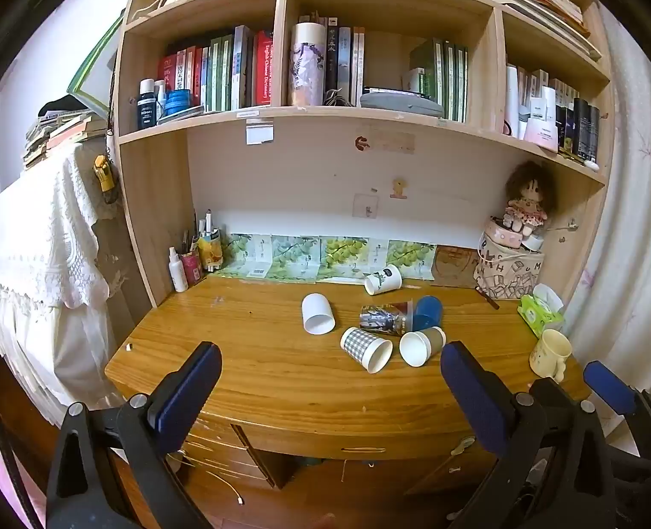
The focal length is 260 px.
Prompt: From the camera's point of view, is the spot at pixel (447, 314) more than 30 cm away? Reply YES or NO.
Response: YES

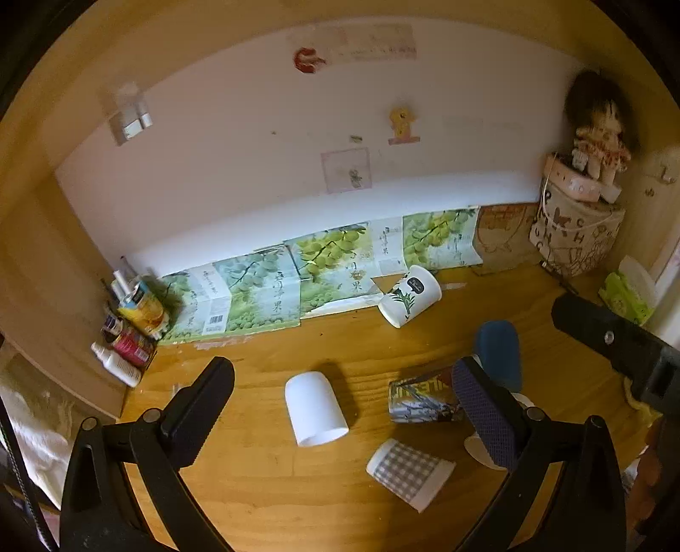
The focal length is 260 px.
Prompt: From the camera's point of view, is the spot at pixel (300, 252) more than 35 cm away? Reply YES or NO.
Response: YES

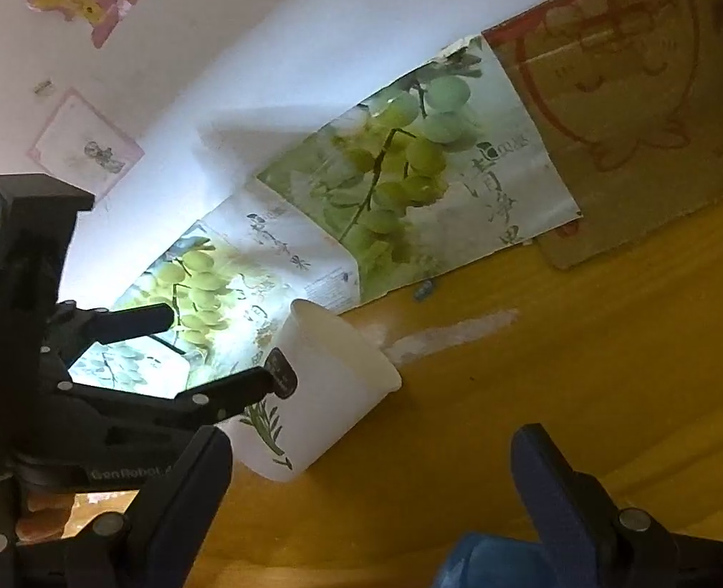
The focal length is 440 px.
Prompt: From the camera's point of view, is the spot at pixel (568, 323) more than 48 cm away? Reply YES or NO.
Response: NO

